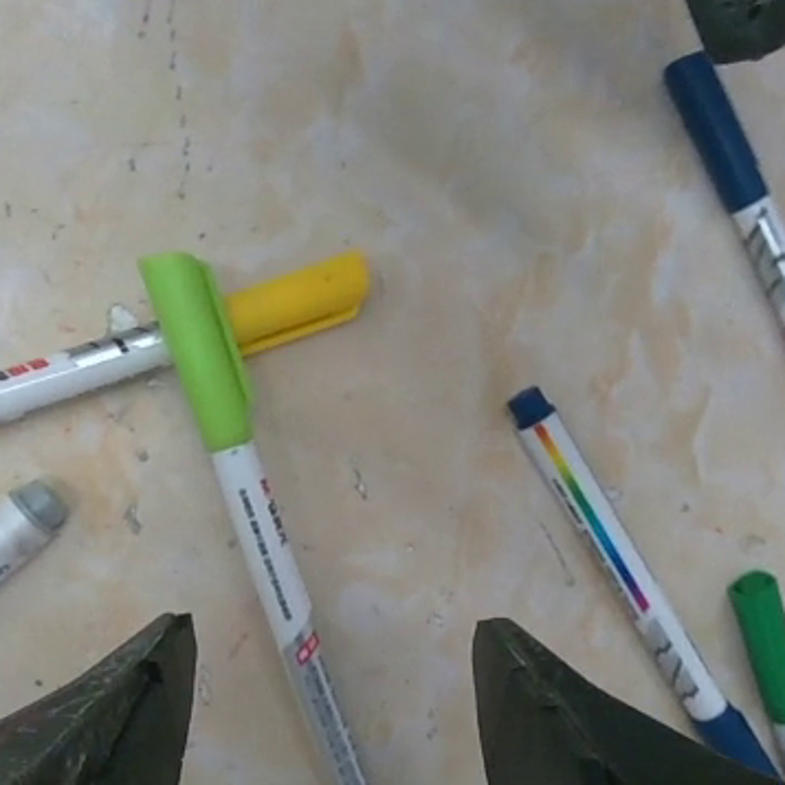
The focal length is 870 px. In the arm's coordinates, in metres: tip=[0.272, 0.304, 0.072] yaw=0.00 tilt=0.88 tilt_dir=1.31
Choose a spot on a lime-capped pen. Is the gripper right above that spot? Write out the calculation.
Lime-capped pen: pixel (183, 291)
Spot straight below the gripper: (279, 604)
Error right in the image: about -0.022 m
Error up in the image: about 0.065 m
Image right, in the arm's axes = (cos(yaw), sin(yaw)) = (cos(0.00), sin(0.00)) = (1.000, 0.000)
Image up, in the arm's axes = (-sin(yaw), cos(yaw)) = (0.000, 1.000)
Move = error right * image right + error up * image up = -0.022 * (1.000, 0.000) + 0.065 * (0.000, 1.000) = (-0.022, 0.065) m
Target = tip + move = (0.272, 0.304) + (-0.022, 0.065) = (0.250, 0.369) m
Length of the move = sqrt((-0.022)^2 + 0.065^2) = 0.069 m
Lined up (within 0.02 m)? 0.069 >= 0.02, so no
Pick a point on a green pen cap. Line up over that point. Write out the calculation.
Green pen cap: pixel (755, 594)
Spot straight below the gripper: (279, 604)
Error right in the image: about 0.130 m
Error up in the image: about -0.002 m
Image right, in the arm's axes = (cos(yaw), sin(yaw)) = (cos(0.00), sin(0.00)) = (1.000, 0.000)
Image up, in the arm's axes = (-sin(yaw), cos(yaw)) = (0.000, 1.000)
Move = error right * image right + error up * image up = 0.130 * (1.000, 0.000) + (-0.002) * (0.000, 1.000) = (0.130, -0.002) m
Target = tip + move = (0.272, 0.304) + (0.130, -0.002) = (0.402, 0.302) m
Length of the move = sqrt(0.130^2 + (-0.002)^2) = 0.130 m
Lined up before the move (within 0.02 m)? 0.130 >= 0.02, so no
